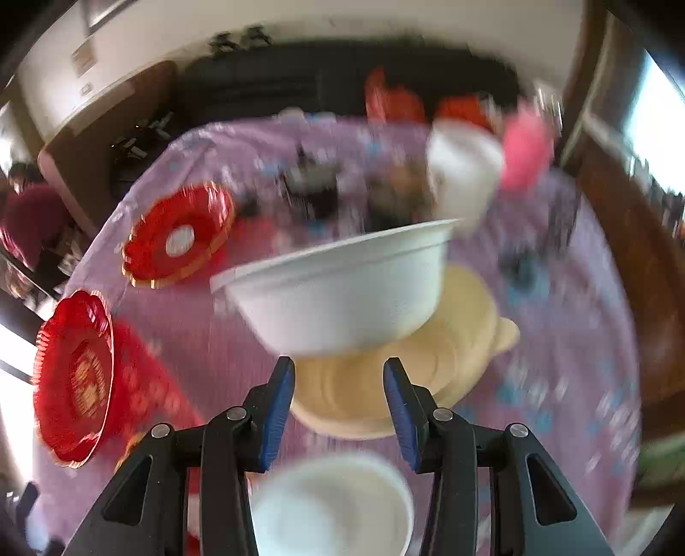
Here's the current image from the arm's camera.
Input: Judging from the image, how far is point [221, 250] from point [153, 161]?
[1] 1063 millimetres
[2] 1494 millimetres
Output: [1] 1063 millimetres
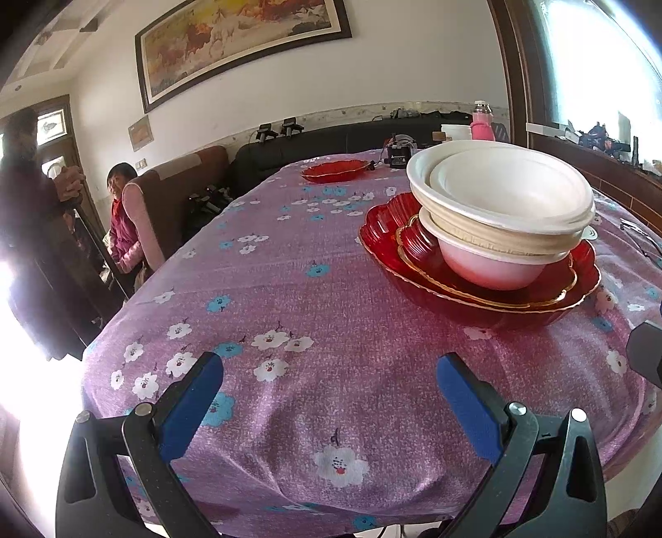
Input: Judging from the image, how far is point [305, 186] from point [174, 189]?
[1] 1133 millimetres
[2] 1905 millimetres
Output: [1] 1133 millimetres
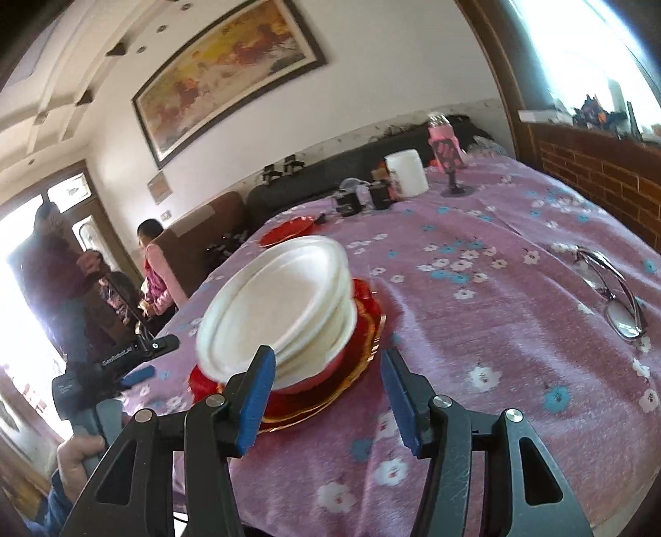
Input: Judging from the image, how far is point [213, 217] from point [503, 369]?
[1] 19326 millimetres
[2] 4142 millimetres
[3] 8947 millimetres
[4] 1917 millimetres
Output: [4] 1917 millimetres
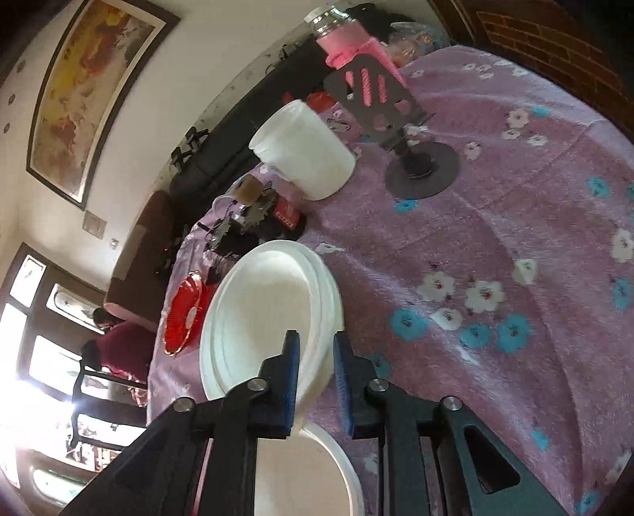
Input: Judging from the image, how far is point [316, 268] from point [389, 374]?
[1] 47 millimetres
[2] 90 millimetres
Output: [2] 90 millimetres
